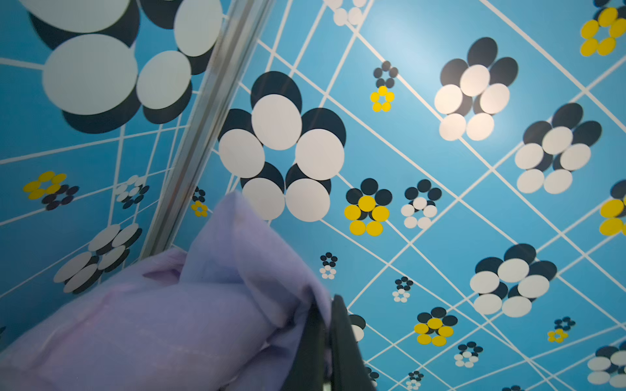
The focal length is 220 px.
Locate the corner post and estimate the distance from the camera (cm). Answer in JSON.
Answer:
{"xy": [203, 135], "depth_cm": 37.4}

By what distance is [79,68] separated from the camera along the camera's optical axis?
186 mm

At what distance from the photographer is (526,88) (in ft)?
1.060

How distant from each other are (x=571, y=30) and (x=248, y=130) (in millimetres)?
493

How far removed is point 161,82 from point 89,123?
84mm

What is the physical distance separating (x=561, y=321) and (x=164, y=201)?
2.788ft

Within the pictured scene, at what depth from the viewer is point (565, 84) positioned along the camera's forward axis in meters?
0.315

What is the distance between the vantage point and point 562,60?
0.306 metres

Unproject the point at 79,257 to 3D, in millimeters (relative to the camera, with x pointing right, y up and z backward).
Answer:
(-360, -101, -324)

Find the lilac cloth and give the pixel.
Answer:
(170, 322)

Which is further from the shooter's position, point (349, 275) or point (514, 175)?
point (349, 275)

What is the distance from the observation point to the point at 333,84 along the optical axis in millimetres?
352

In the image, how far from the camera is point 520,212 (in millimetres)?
388

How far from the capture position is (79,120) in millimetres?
209

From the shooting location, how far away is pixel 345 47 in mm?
332

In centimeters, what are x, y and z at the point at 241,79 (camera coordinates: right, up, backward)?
(-13.6, 16.5, -36.6)

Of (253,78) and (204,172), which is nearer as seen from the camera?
(253,78)

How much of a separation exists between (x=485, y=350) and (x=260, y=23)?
2.577 ft

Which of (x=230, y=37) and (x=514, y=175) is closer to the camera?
(x=230, y=37)
